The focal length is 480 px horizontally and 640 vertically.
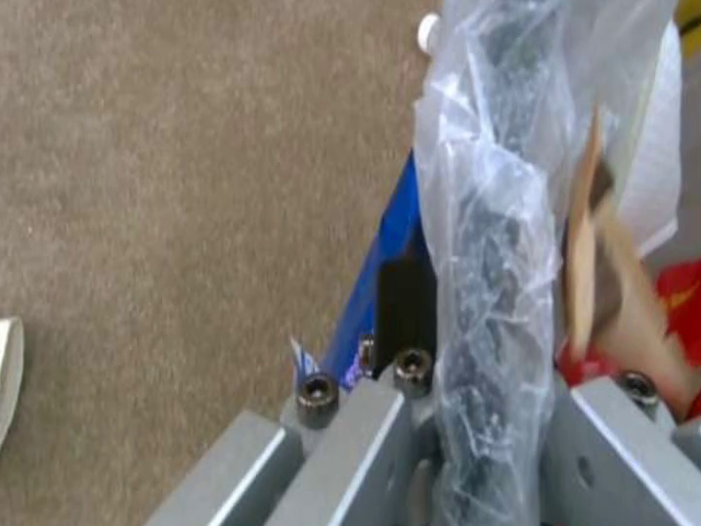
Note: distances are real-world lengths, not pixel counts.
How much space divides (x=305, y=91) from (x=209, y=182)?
0.401 ft

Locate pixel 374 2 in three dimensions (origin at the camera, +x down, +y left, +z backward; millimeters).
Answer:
(-225, -29, -544)

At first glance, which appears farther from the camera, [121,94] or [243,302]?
[121,94]

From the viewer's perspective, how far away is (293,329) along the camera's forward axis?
0.439 meters

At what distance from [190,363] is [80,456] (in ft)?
0.328

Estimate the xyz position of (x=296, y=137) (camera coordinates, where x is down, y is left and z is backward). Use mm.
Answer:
(-97, 54, -495)

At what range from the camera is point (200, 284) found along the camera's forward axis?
45.1cm

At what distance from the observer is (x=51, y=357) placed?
434mm

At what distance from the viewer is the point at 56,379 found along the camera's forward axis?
0.429 m

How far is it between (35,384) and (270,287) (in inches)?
7.97

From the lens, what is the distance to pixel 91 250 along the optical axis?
18.15 inches

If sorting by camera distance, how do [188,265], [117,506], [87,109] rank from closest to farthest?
[117,506], [188,265], [87,109]

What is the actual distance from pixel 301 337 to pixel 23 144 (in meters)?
0.314

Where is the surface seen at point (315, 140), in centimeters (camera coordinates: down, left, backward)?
(-9.5, 3.5, -49.4)

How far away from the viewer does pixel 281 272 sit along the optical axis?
455 millimetres

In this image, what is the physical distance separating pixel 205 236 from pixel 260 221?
0.051 meters

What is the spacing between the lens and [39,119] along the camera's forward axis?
504 mm

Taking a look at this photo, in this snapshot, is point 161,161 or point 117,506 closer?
point 117,506

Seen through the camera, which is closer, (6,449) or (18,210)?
(6,449)

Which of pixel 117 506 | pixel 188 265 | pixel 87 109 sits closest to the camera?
pixel 117 506

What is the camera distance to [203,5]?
54.7 centimetres

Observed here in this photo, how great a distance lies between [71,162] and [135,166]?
0.061m

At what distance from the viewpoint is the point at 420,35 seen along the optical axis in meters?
0.516
